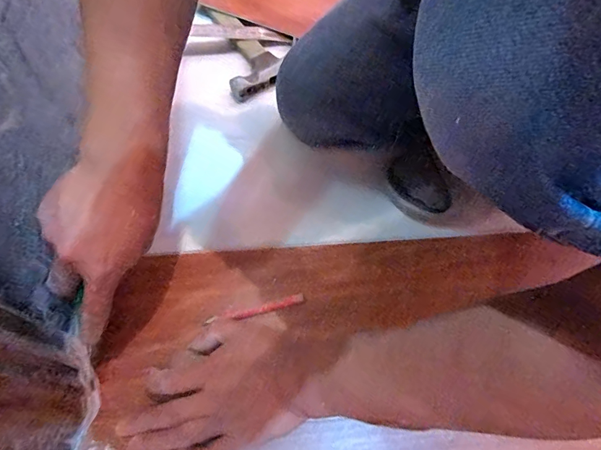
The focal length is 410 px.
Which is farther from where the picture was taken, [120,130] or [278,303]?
[278,303]

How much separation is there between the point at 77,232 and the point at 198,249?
0.161 metres

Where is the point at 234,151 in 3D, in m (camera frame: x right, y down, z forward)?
(-0.086, -0.096, 0.532)

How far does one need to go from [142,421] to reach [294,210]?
269 millimetres

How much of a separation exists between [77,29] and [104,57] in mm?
231

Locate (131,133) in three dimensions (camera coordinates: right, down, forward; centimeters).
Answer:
(-12.8, -6.9, 31.2)

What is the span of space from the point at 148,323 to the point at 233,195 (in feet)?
0.572

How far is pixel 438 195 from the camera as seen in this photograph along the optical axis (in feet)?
1.606

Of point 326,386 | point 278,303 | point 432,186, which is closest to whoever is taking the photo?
point 326,386

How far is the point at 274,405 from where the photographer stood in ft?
1.172

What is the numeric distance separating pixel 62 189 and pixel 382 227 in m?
0.329

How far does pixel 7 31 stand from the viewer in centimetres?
33.7

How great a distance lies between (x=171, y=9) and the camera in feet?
1.012

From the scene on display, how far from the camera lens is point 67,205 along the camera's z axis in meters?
0.320

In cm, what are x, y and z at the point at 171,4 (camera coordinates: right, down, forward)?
(-9.6, -16.5, 30.7)

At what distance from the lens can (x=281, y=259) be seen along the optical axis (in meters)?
0.468

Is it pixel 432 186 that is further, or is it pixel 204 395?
pixel 432 186

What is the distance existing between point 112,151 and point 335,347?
246 millimetres

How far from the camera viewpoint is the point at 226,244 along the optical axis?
472 millimetres

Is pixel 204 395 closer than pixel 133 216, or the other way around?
pixel 133 216

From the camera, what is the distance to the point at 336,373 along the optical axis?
1.160 ft

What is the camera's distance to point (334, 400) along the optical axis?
342mm

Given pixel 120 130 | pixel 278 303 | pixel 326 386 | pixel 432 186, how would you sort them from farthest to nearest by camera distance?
1. pixel 432 186
2. pixel 278 303
3. pixel 326 386
4. pixel 120 130
